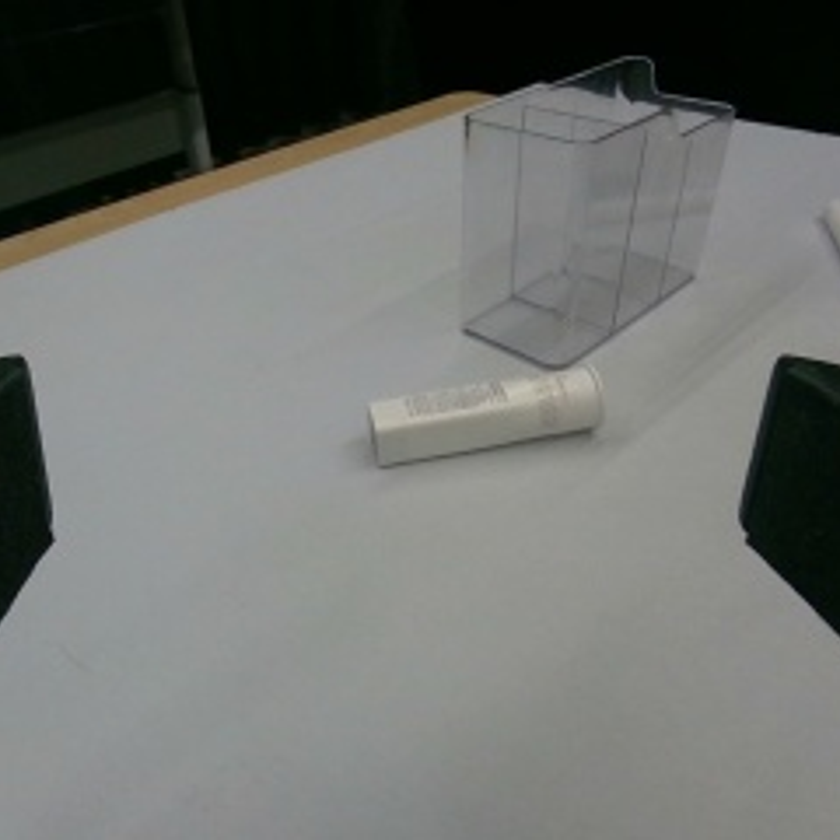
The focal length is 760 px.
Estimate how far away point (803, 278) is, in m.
0.391
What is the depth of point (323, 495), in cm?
28.7
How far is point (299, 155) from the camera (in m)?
0.656
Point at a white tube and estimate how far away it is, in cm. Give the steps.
Pixel: (432, 425)
Edges: (371, 435), (599, 395)
Apparent span = √((599 - 371)² + (435 - 395)²) = 231 px
True span ≈ 8.8 cm
Depth = focal length × true span / apparent span = 760 × 8.8 / 231 = 29.0 cm
